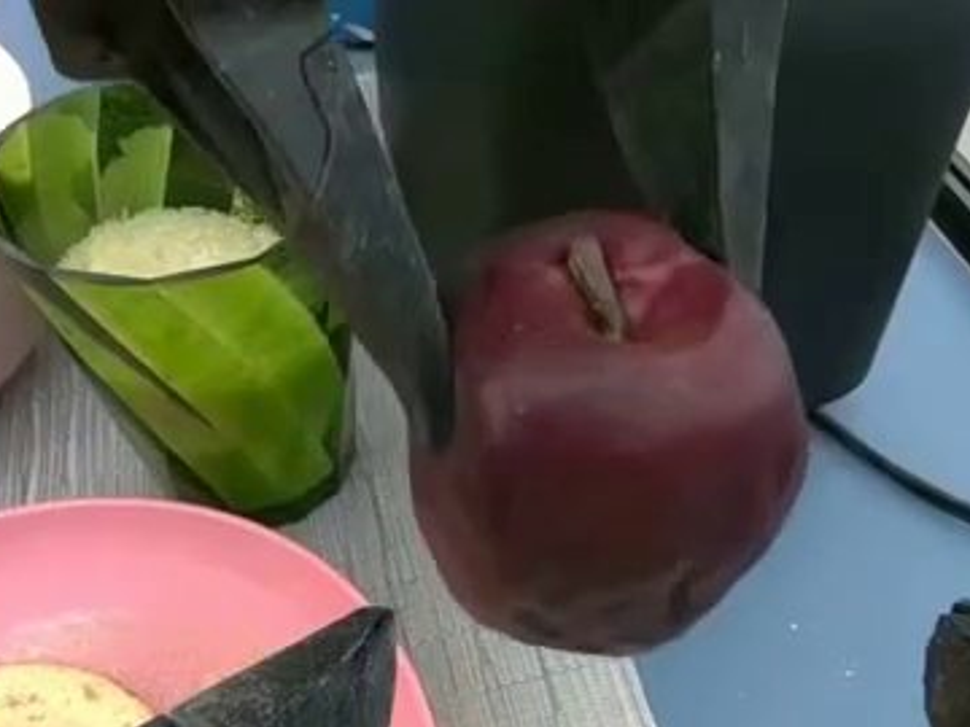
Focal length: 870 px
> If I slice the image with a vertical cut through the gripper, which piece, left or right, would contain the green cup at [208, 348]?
left
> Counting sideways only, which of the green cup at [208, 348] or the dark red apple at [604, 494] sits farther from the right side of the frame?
the green cup
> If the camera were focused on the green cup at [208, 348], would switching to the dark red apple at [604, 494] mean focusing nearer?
yes
